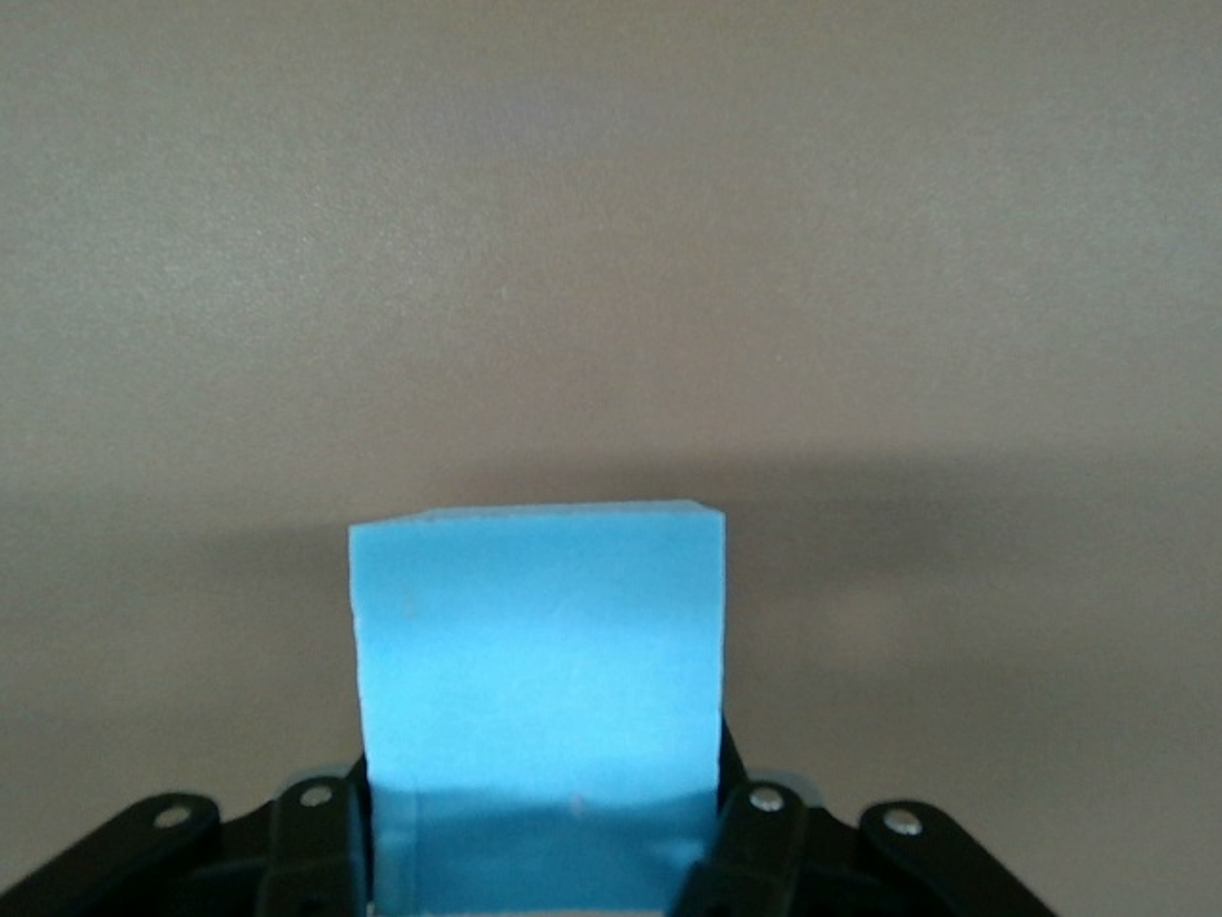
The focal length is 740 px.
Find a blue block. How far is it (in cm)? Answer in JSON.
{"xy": [541, 640], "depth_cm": 10.6}
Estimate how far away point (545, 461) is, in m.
0.168
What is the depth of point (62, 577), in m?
0.165
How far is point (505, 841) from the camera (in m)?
0.108
